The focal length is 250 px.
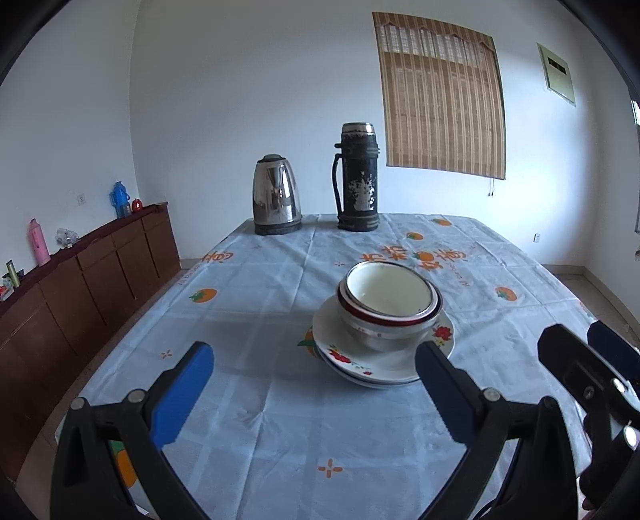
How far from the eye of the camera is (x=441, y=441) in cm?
17.4

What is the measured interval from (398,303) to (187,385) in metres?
0.261

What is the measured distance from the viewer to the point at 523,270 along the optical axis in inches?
17.85

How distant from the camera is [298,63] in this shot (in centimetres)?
144.1

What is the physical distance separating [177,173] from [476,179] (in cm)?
280.2

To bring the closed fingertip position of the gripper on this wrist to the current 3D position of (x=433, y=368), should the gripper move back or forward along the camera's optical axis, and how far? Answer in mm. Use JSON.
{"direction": "back", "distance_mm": 40}

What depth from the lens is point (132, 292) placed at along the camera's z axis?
1744 mm

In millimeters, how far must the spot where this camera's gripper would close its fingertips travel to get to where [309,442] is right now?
144

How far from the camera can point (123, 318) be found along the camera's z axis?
161.2 centimetres

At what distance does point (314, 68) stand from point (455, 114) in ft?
4.035

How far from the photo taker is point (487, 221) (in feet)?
5.998

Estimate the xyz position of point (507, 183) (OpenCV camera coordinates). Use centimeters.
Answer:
(180.7, -84.3, 162.4)

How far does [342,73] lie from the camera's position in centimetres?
145.6

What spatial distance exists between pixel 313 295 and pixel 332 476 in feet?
1.005

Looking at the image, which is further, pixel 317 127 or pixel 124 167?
pixel 124 167

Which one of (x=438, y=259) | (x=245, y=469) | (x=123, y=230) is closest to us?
(x=245, y=469)

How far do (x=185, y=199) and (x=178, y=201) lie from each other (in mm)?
104

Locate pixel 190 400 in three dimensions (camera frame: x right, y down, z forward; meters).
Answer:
(-0.050, 0.052, 0.081)

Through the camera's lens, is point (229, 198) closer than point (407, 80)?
No

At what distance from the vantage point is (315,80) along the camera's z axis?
1.506 m

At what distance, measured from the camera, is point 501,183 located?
164.0 centimetres

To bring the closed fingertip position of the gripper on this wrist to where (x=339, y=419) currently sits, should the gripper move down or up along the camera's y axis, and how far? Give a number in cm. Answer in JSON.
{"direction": "down", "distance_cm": 11.5}

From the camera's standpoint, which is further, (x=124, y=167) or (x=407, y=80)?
(x=124, y=167)

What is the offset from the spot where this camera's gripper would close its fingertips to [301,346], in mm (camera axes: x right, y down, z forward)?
(-16, 63, 189)

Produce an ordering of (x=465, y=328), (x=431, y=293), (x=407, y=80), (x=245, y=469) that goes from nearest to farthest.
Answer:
1. (x=245, y=469)
2. (x=431, y=293)
3. (x=465, y=328)
4. (x=407, y=80)

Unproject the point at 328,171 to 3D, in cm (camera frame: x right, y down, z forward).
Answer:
(12.6, -83.0, 186.5)
